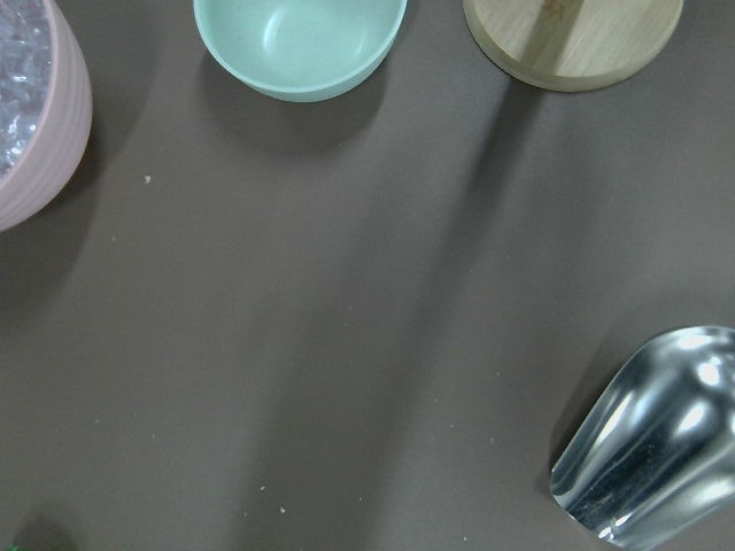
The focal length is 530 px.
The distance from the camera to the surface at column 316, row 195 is 37.0 centimeters.
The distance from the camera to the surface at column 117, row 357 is 36.7 centimeters.
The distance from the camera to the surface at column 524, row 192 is 35.9 centimeters.
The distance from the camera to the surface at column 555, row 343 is 34.5 centimeters.
